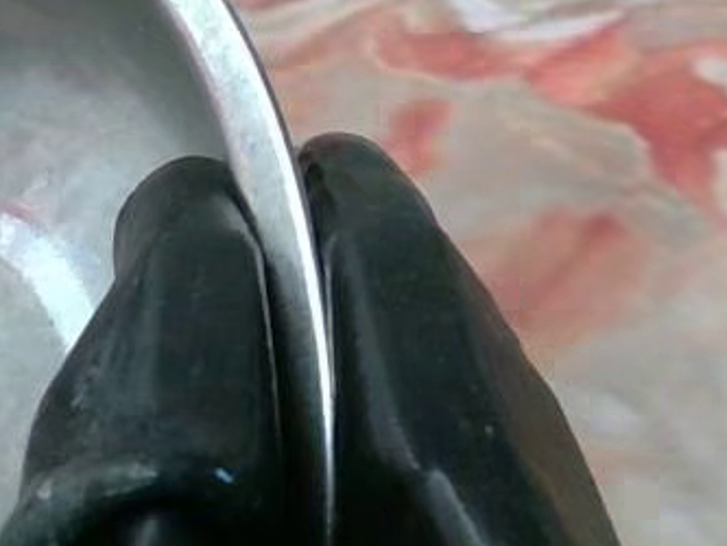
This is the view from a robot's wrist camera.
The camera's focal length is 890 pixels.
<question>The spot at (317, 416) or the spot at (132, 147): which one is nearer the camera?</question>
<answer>The spot at (317, 416).</answer>
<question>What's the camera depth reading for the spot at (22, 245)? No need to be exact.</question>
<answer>14 centimetres.</answer>
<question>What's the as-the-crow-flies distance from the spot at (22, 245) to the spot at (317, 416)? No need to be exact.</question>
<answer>9 centimetres.</answer>
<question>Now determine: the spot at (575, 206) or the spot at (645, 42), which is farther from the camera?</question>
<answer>The spot at (645, 42).</answer>
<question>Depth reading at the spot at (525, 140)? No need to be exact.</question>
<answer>23 centimetres.</answer>
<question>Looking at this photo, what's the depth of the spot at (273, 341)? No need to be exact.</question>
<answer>7 centimetres.</answer>
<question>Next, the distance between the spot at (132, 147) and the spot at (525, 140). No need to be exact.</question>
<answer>13 centimetres.</answer>
